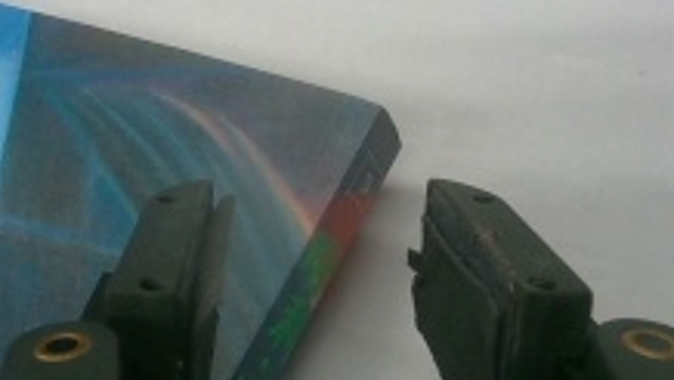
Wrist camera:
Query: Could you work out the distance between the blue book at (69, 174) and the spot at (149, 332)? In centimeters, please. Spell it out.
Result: Ten centimetres.
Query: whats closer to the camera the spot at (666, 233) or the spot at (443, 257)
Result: The spot at (443, 257).
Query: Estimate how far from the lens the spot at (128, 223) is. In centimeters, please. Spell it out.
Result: Fourteen centimetres.
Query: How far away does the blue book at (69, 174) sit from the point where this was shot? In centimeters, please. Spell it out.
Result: Fifteen centimetres.
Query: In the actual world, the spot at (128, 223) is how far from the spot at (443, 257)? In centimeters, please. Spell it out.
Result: Eight centimetres.
